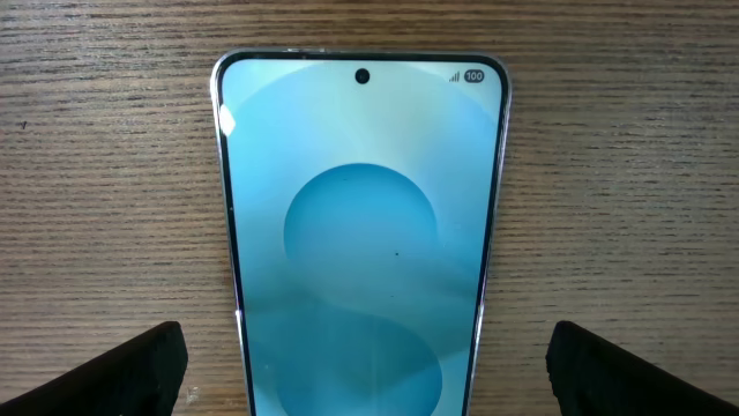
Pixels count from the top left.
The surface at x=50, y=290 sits 11.1cm from the camera.
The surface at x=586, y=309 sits 12.0cm from the camera.
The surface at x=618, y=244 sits 11.3cm from the camera.
